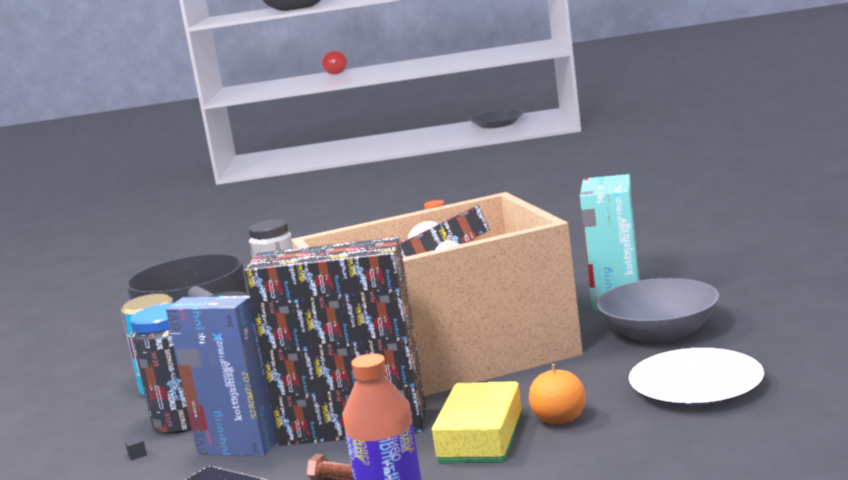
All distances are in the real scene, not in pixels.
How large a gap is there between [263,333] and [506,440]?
0.942 feet

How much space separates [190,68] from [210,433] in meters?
3.237

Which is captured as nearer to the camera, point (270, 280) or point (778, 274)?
point (270, 280)

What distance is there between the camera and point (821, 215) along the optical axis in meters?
1.792

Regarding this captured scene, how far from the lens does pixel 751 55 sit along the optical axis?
3.417 meters

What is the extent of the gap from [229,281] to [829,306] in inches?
32.06

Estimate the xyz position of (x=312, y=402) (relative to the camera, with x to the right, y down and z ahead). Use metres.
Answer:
(-0.123, 0.180, 1.243)

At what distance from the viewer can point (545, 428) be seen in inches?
47.66

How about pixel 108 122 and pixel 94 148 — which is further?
pixel 108 122

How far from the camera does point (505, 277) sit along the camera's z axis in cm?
133.5

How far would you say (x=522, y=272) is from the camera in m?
1.341

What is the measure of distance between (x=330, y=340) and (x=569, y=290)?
31.7cm

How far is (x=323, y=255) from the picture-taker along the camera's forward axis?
1214mm

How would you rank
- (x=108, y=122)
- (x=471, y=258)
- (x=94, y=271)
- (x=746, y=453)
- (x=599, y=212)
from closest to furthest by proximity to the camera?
(x=746, y=453)
(x=471, y=258)
(x=599, y=212)
(x=94, y=271)
(x=108, y=122)

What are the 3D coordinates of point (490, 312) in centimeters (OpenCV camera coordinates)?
(7.9, 8.6, 134.0)

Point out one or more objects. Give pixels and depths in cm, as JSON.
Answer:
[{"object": "plate", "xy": [696, 375], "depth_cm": 127.5}, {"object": "block", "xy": [135, 448], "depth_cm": 128.1}]

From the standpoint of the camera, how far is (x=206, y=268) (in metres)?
1.735

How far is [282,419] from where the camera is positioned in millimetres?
1252
